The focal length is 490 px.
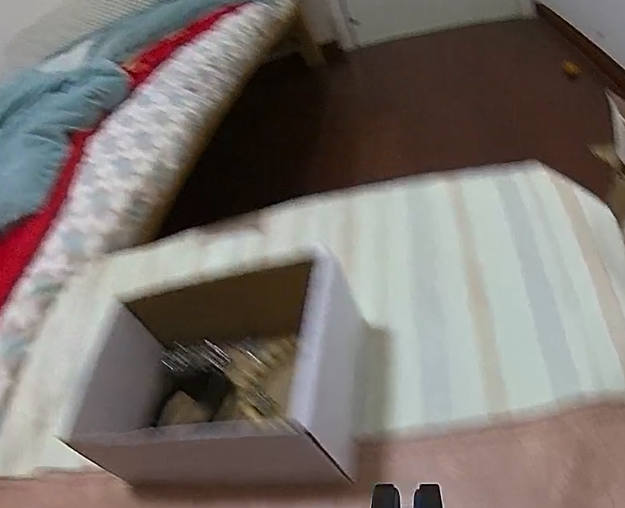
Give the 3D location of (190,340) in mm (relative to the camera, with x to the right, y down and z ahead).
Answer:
(-97, 64, 374)

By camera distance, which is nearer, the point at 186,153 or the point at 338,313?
the point at 338,313

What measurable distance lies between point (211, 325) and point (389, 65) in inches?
71.44

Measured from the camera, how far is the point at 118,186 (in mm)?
723

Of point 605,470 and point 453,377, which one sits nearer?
point 605,470

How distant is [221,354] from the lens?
0.361 meters

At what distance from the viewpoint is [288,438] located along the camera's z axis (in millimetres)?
220

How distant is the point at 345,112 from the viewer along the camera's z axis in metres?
1.692

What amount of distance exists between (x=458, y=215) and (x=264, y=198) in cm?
108.8

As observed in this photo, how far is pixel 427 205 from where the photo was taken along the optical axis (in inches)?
15.80

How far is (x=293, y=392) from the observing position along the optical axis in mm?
311

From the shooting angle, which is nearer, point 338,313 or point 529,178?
point 338,313

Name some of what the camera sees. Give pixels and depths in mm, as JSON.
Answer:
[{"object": "open white cardboard box", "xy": [218, 453], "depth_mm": 246}]

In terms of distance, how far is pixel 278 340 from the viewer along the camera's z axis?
0.351 meters

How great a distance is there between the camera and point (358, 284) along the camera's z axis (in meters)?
0.366

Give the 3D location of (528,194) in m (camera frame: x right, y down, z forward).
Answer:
(0.167, -0.054, 0.361)

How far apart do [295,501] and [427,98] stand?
1.528m
